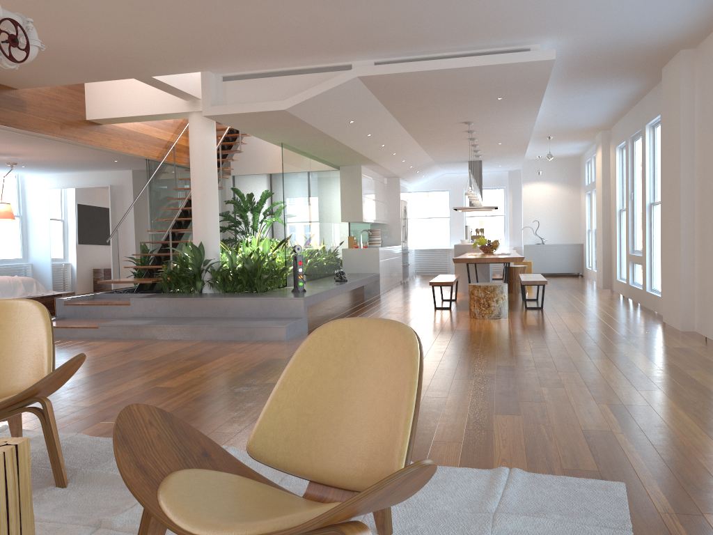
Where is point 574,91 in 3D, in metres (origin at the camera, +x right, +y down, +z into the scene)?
(2.65, -2.14, 7.53)

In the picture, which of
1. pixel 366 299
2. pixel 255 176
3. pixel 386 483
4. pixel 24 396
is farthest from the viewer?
pixel 255 176

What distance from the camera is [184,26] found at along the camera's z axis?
193 inches

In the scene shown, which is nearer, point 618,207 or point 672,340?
point 672,340

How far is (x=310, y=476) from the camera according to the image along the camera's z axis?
1.81m

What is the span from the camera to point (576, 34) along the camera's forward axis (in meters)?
5.36

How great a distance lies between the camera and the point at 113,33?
503cm

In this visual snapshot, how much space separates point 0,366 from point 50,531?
1093 mm

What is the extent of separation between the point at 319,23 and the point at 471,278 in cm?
659

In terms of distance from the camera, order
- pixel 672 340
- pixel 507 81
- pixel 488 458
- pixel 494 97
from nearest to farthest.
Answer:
pixel 488 458, pixel 672 340, pixel 507 81, pixel 494 97

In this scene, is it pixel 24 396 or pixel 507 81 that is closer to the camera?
pixel 24 396

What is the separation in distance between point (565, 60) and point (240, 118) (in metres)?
3.35

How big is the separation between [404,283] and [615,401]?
31.1 feet

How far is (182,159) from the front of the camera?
33.4ft

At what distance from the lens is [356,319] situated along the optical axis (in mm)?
2001

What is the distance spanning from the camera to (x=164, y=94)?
7546 millimetres

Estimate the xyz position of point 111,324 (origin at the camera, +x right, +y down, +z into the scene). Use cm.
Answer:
(-259, 60, 653)

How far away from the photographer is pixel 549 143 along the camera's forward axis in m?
11.9

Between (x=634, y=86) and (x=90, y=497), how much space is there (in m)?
7.26

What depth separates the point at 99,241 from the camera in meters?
11.4

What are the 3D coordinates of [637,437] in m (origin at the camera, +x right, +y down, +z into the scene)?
(1.35, 0.82, 2.97)

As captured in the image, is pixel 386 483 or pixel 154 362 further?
pixel 154 362

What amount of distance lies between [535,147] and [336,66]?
7309mm
